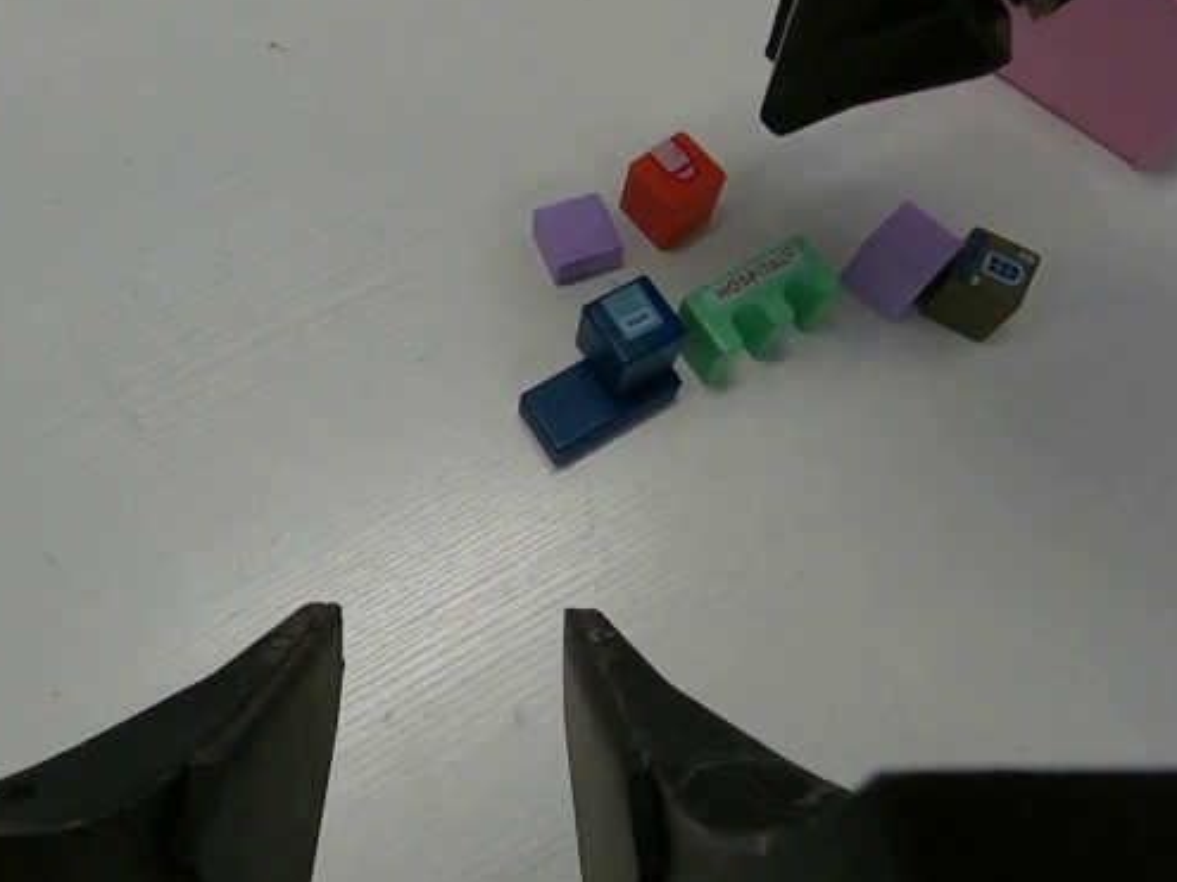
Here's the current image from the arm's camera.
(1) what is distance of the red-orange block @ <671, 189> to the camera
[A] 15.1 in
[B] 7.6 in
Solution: A
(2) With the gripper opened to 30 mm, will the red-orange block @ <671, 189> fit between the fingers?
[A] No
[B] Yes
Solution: A
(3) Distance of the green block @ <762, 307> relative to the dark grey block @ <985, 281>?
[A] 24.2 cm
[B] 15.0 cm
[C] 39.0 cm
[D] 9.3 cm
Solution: D
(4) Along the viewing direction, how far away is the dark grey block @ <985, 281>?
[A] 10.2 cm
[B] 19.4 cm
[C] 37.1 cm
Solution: C
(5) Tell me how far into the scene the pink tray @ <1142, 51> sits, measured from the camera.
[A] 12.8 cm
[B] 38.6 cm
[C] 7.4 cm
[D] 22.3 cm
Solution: B
